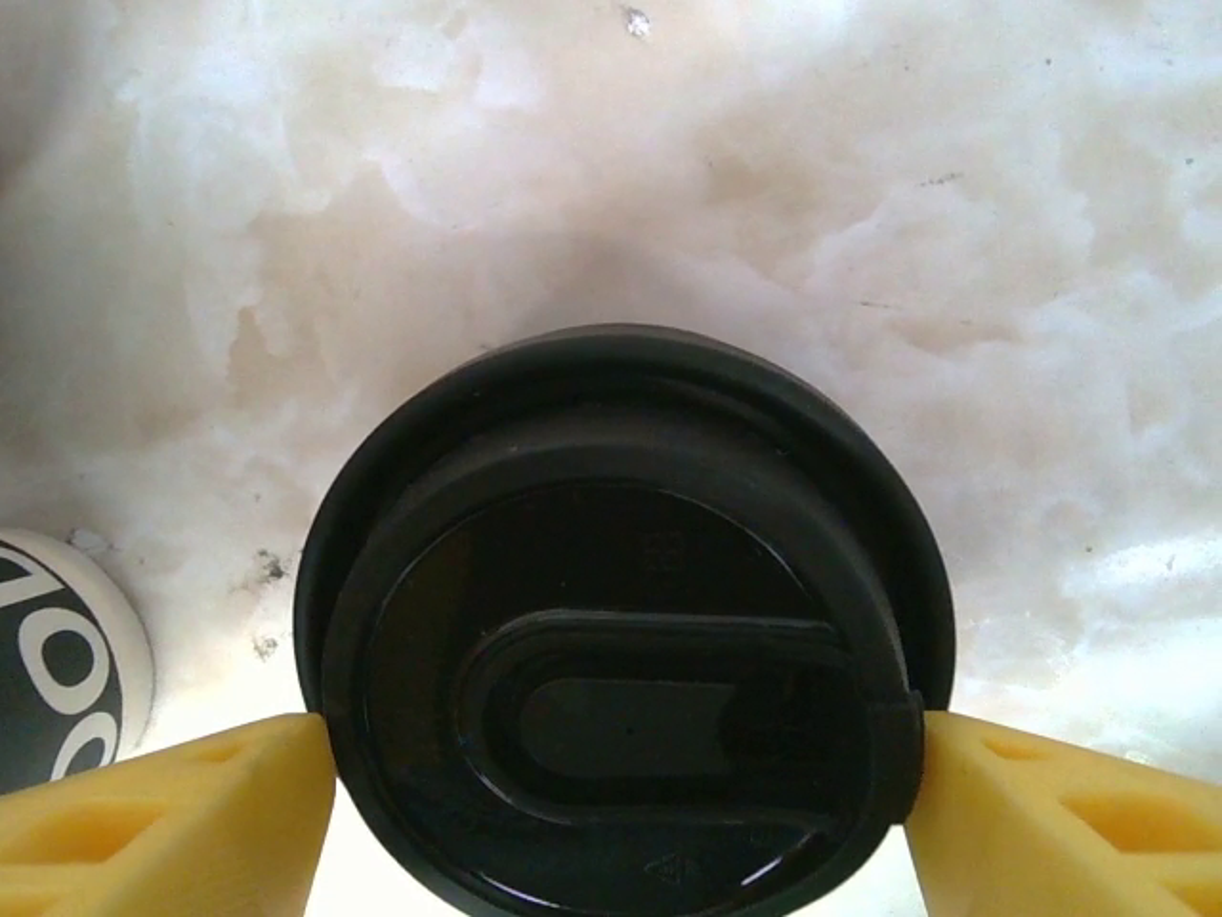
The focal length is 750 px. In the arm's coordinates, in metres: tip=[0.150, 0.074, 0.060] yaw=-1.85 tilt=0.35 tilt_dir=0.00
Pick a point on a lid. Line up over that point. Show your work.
Lid: pixel (621, 631)
Spot straight below the gripper: (616, 750)
Error right in the image ≈ 0.001 m
Error up in the image ≈ 0.018 m
Image right, in the arm's axes = (cos(yaw), sin(yaw)) = (cos(-1.85), sin(-1.85)) = (-0.276, -0.961)
Image up, in the arm's axes = (-sin(yaw), cos(yaw)) = (0.961, -0.276)
Move = error right × image right + error up × image up = 0.001 × (-0.276, -0.961) + 0.018 × (0.961, -0.276) = (0.017, -0.006) m
New position = tip + move = (0.150, 0.074) + (0.017, -0.006) = (0.167, 0.068) m
Distance to move = √(0.017² + (-0.006)²) = 0.018 m
Lined up to begin with (within 0.02 m)? 0.018 < 0.02, so yes
